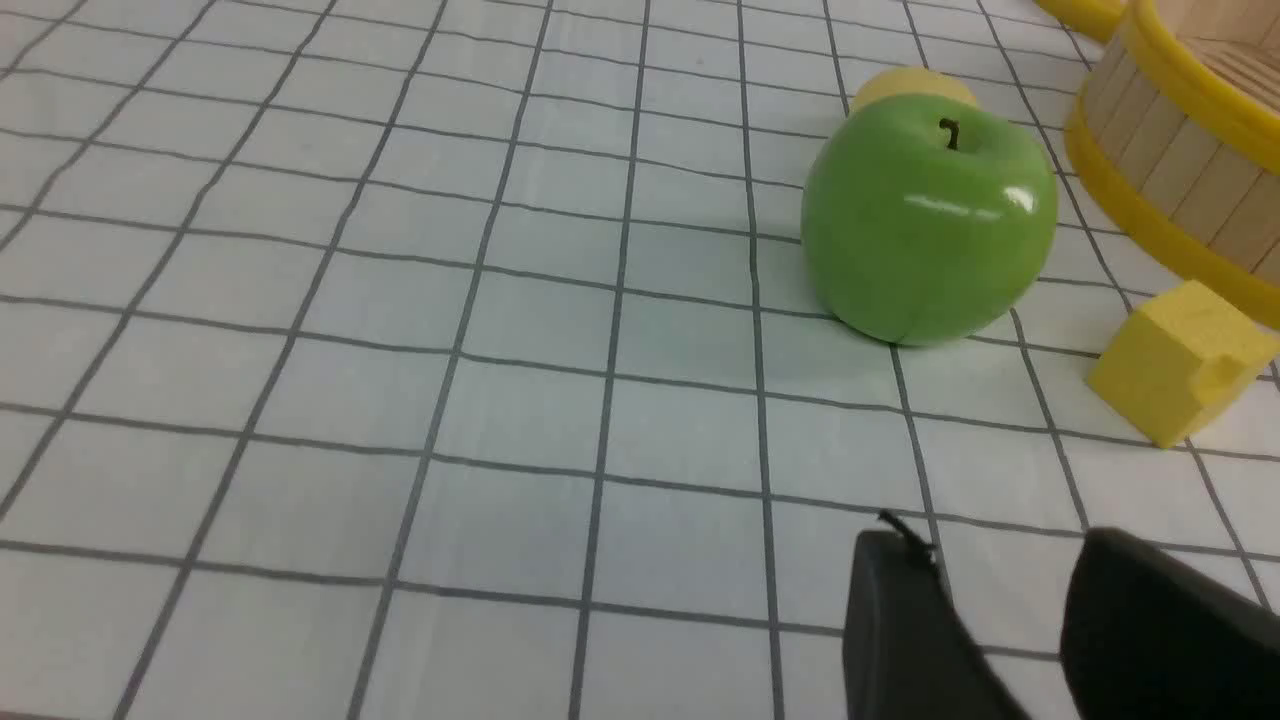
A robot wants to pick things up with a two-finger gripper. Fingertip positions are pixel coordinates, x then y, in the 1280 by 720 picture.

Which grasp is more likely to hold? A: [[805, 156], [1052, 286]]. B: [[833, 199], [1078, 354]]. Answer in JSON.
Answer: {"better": "A", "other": "finger_hits_object"}

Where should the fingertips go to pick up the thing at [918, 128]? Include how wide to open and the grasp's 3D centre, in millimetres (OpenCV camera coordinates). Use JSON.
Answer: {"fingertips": [[796, 165], [1060, 269]], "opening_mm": 90, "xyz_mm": [91, -51, 295]}

